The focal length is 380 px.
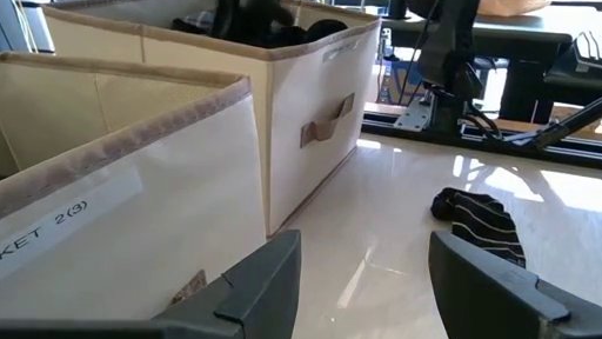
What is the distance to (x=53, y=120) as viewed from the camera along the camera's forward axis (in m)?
0.346

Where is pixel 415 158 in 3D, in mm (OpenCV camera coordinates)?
(190, -18, 620)

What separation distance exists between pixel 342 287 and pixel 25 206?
28.9 centimetres

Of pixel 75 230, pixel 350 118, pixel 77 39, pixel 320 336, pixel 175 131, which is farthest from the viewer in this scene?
pixel 350 118

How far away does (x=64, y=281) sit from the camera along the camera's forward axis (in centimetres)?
14.6

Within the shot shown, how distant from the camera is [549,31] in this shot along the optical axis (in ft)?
2.612

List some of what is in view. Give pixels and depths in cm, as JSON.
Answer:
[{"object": "black-striped sock", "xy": [482, 219], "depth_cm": 42.0}]

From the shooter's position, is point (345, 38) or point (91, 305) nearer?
point (91, 305)

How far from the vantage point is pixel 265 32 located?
453 millimetres

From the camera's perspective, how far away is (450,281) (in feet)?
0.284

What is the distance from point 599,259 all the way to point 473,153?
275 mm

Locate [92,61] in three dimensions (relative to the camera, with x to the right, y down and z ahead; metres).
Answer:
(-0.159, -0.082, 0.302)

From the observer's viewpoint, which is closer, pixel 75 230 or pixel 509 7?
pixel 75 230

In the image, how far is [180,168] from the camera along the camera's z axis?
19.3 cm

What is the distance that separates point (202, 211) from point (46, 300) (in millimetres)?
90

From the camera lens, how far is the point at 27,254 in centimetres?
13.0

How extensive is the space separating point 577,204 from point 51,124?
2.019 ft

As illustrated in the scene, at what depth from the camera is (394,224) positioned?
0.457 metres
